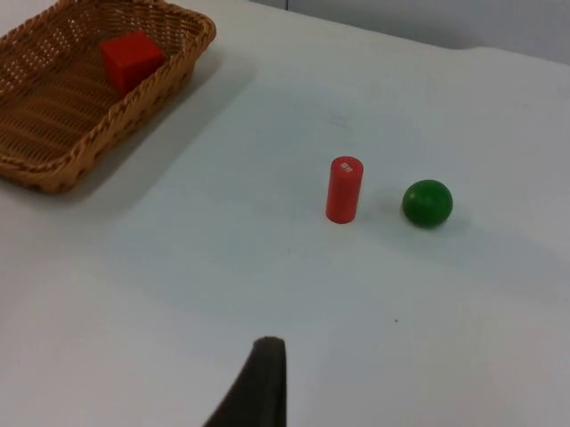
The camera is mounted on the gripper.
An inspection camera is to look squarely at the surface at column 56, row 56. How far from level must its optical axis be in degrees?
20
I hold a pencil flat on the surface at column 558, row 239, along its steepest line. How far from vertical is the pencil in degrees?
90
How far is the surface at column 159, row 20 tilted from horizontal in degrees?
77
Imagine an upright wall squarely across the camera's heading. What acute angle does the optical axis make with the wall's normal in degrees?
48
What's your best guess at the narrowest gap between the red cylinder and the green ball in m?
0.042
